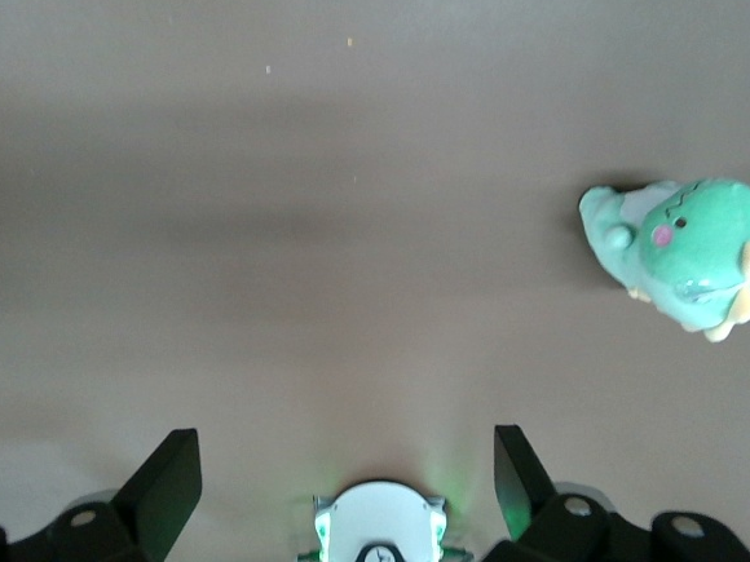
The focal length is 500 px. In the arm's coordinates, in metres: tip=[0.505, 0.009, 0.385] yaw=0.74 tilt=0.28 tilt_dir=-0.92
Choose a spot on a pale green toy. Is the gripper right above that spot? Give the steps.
Pale green toy: at (697, 248)
Spot straight below the gripper: (374, 168)
Offset right in the picture ≈ 0.251 m
Offset up in the picture ≈ -0.028 m
Picture right, in the arm's axes = (cos(yaw), sin(yaw)) = (cos(0.74), sin(0.74)) = (0.738, 0.674)
Picture up, in the arm's axes = (-sin(yaw), cos(yaw)) = (-0.674, 0.738)
Move = offset right × picture right + offset up × picture up = 0.251 × (0.738, 0.674) + (-0.028) × (-0.674, 0.738) = (0.204, 0.149) m
Goal = tip + move = (0.505, 0.009) + (0.204, 0.149) = (0.709, 0.158) m
Distance to move = √(0.204² + 0.149²) = 0.253 m
Lined up (within 0.02 m)? 0.253 ≥ 0.02, so no
